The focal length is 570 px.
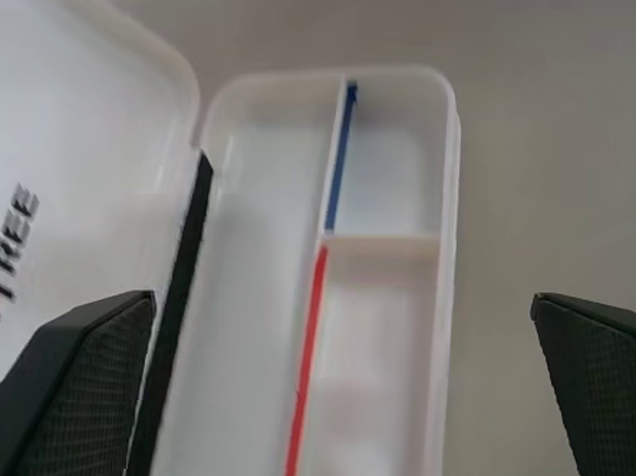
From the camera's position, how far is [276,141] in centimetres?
20.5

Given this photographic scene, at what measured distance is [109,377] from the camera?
0.260ft

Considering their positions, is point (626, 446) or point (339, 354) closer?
point (626, 446)

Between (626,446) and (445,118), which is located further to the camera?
(445,118)

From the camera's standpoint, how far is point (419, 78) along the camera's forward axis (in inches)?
7.57

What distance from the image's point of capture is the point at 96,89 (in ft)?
0.60

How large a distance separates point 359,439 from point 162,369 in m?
0.06

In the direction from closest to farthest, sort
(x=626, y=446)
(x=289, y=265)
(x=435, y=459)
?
1. (x=626, y=446)
2. (x=435, y=459)
3. (x=289, y=265)

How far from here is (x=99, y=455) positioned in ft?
0.24

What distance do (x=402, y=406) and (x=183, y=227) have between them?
9.1 cm

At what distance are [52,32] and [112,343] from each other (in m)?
0.13

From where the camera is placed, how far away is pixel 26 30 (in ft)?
0.56

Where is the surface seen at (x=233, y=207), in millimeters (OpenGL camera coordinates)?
(-30, 10, -197)

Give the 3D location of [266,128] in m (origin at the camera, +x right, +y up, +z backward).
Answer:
(-0.019, 0.040, -0.208)

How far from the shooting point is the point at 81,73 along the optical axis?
0.18m

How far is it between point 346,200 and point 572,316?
0.11 metres

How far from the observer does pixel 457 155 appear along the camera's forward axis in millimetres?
182

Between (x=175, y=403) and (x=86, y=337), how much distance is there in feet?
0.35

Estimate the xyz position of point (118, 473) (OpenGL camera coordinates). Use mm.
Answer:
(-29, -35, -81)

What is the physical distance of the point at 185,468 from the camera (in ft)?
0.53

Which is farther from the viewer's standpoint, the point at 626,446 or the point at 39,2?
the point at 39,2

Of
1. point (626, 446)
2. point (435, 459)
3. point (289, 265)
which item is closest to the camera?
point (626, 446)

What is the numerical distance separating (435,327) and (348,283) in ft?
0.10
